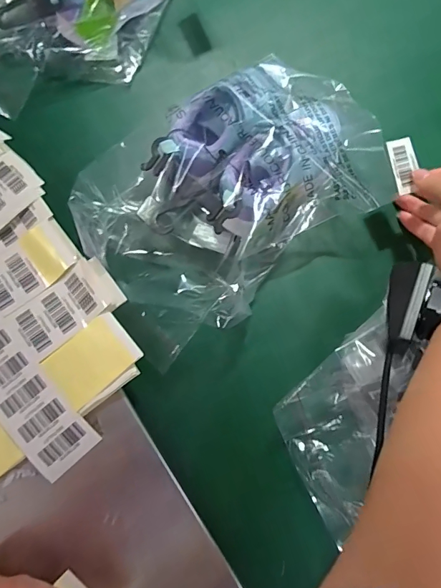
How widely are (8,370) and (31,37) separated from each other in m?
0.335

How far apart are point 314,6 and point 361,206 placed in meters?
0.290

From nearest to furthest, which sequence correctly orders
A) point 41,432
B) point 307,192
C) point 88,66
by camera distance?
point 41,432 < point 307,192 < point 88,66

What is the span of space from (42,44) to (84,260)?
246 millimetres

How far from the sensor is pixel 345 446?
1.143ft

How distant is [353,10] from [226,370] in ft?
1.492

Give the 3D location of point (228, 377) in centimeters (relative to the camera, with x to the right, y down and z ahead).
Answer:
(0.7, 7.8, 38.4)

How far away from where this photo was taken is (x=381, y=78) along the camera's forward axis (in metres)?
0.476

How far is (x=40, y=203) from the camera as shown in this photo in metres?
0.372

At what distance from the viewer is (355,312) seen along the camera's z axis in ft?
1.317

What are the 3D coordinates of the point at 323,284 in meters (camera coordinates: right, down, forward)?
(0.102, -0.010, 0.409)

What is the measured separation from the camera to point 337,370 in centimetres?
32.9

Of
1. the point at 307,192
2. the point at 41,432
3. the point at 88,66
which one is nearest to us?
the point at 41,432

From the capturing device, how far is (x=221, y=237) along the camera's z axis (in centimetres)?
40.7

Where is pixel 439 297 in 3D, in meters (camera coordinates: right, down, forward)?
(0.163, 0.003, 0.305)

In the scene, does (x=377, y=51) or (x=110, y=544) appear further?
(x=377, y=51)

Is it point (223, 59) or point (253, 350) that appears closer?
point (253, 350)

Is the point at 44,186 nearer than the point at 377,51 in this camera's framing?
Yes

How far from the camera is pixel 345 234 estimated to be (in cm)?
41.7

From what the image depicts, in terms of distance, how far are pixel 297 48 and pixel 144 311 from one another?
364 millimetres

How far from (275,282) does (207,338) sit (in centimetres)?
8.8

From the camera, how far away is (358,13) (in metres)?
0.492

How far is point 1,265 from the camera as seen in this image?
1.188 feet
